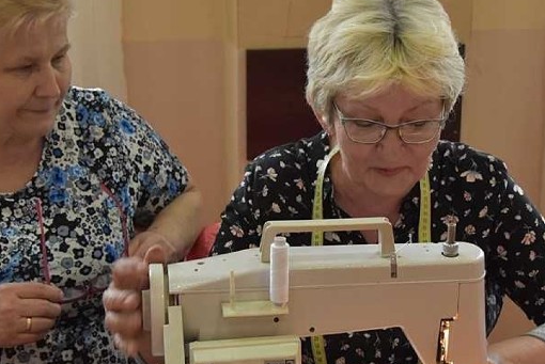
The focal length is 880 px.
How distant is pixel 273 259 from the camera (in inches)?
43.3

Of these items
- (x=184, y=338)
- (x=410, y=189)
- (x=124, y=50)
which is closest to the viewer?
(x=184, y=338)

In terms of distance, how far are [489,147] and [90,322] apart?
1350 millimetres

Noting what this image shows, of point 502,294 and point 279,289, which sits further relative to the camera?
point 502,294

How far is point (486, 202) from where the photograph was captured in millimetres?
1508

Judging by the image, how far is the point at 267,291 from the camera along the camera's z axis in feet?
3.68

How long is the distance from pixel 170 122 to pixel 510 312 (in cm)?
116

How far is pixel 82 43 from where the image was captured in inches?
86.9

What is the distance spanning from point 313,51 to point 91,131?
0.51 metres

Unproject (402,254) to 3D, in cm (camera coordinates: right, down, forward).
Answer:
(17, 10, 115)

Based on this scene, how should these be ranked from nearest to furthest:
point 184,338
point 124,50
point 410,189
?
point 184,338, point 410,189, point 124,50

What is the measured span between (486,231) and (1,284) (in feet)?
2.75

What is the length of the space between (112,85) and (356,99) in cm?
106

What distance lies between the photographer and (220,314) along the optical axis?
1111 millimetres

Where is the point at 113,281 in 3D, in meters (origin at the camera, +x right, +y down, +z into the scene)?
(-0.23, 0.15, 1.29)

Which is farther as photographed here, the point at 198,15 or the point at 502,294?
the point at 198,15

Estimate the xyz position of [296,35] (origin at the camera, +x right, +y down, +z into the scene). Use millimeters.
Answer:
(60, -362, 2197)

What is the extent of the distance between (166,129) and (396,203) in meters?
1.01

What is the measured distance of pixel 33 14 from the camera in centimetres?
150

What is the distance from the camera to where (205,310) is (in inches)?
43.7

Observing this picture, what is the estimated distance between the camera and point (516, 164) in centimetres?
253

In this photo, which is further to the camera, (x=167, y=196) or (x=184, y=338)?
(x=167, y=196)

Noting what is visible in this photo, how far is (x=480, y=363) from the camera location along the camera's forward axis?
120 cm
